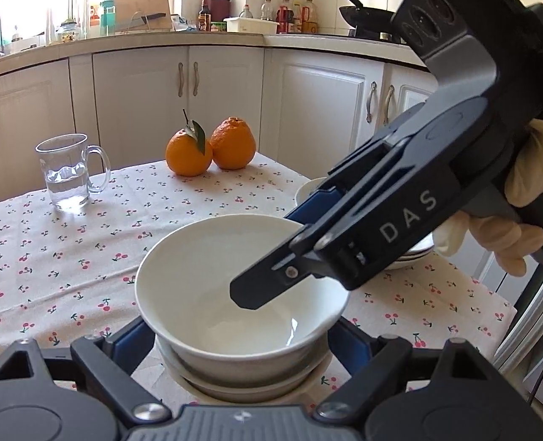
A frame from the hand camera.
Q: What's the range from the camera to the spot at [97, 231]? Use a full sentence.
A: Looking through the camera, the spot at [97, 231] is about 35.4 cm away.
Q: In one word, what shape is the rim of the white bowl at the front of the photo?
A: Round
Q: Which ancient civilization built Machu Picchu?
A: The Inca civilization built Machu Picchu.
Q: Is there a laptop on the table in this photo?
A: No, there is no laptop on the table.
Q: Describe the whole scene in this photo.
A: A black gripper holds a stack of white dishes above a table covered with a small red-patterned cloth. A clear glass mug, two orange fruits and more white dishes sit on the table. Behind it are pale kitchen cabinets and a counter with bottles and a dark pan.
